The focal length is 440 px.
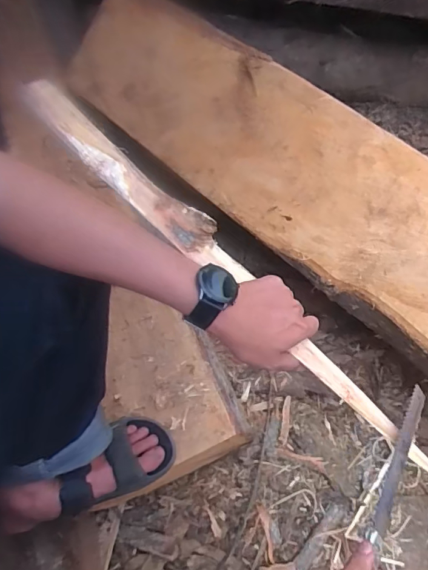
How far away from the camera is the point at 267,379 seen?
92.5 centimetres

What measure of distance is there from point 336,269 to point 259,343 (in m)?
0.362

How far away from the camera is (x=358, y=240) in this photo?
0.724 metres

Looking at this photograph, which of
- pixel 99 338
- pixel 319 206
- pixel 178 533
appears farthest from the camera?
pixel 178 533

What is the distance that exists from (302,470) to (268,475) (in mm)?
69

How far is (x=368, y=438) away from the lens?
0.868 metres

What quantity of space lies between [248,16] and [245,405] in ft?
3.614

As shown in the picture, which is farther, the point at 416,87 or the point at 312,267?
the point at 416,87

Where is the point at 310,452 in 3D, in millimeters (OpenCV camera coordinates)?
(191, 332, 858)

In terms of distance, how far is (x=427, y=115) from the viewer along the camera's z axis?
1.199 m

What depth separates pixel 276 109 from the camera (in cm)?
79.2

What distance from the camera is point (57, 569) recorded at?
0.738 meters

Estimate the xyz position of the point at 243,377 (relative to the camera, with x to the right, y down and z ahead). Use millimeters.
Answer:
(65, 199, 937)

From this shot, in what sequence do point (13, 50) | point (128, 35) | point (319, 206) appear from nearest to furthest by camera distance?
point (319, 206), point (128, 35), point (13, 50)

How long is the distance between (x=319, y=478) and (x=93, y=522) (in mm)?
430

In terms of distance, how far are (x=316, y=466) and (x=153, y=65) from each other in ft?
2.899

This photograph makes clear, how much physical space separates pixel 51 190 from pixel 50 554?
0.655m

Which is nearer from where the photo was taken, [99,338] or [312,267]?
[99,338]

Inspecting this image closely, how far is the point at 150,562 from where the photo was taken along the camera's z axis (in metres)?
0.812

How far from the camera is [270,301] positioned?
1.487 ft

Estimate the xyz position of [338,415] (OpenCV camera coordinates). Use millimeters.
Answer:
(258, 269, 888)

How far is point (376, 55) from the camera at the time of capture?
3.805 ft

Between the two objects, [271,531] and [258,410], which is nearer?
[271,531]
